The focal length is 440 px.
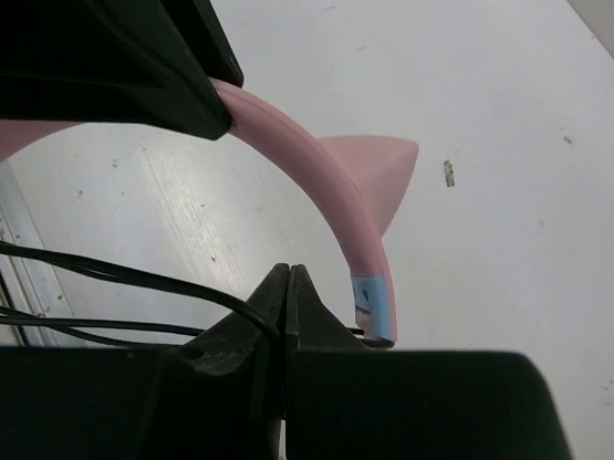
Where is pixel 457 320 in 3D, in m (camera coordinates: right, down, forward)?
(0.144, 0.086, 0.417)

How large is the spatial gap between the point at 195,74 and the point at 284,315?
7.6 centimetres

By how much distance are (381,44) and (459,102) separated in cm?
11.2

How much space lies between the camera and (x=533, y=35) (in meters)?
0.542

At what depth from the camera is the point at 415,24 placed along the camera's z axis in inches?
20.19

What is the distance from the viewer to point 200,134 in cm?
15.2

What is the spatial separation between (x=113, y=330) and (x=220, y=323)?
0.314 m

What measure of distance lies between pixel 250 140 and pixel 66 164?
1.039 ft

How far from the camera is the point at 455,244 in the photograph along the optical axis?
0.440m

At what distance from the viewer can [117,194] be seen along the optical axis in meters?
0.395

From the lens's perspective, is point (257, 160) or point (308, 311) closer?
point (308, 311)

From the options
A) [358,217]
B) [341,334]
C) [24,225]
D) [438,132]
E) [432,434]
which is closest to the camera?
[432,434]

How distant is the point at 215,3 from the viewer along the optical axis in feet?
1.549

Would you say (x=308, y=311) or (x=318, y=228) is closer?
(x=308, y=311)

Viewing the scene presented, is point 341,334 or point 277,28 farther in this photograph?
point 277,28

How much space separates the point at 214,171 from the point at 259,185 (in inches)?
1.78

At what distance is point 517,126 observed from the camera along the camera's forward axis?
19.52 inches

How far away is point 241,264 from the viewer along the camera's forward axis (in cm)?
39.7

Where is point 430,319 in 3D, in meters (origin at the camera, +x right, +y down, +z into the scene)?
(0.117, 0.084, 0.413)

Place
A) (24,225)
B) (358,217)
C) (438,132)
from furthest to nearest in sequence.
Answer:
(438,132)
(24,225)
(358,217)

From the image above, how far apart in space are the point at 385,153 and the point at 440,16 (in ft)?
1.447

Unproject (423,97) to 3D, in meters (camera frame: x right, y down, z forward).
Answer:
(0.131, -0.149, 0.485)

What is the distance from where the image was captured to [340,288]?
406mm
